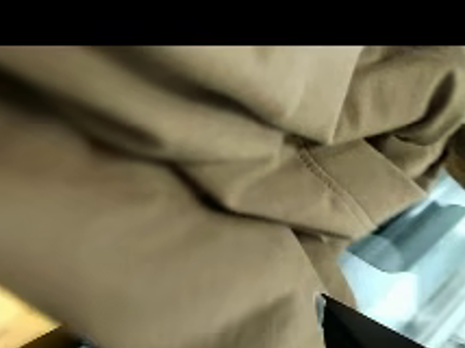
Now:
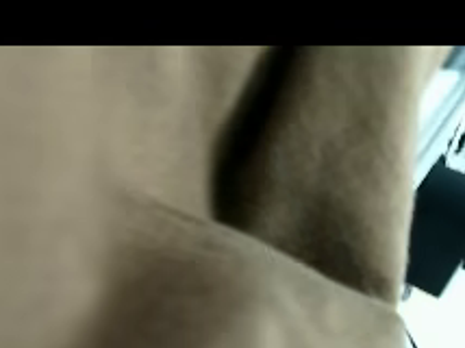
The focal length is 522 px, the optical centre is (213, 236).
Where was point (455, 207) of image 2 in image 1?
out of view
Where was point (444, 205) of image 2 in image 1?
out of view
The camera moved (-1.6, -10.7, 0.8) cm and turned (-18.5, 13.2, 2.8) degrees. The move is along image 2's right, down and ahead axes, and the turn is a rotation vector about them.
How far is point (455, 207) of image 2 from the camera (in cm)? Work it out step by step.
Same point in image 1: out of view, so can't triangulate
Depth by eye ~ 49.8 cm
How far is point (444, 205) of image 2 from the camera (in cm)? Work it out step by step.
Same point in image 1: out of view, so can't triangulate
Depth by eye ~ 50.2 cm
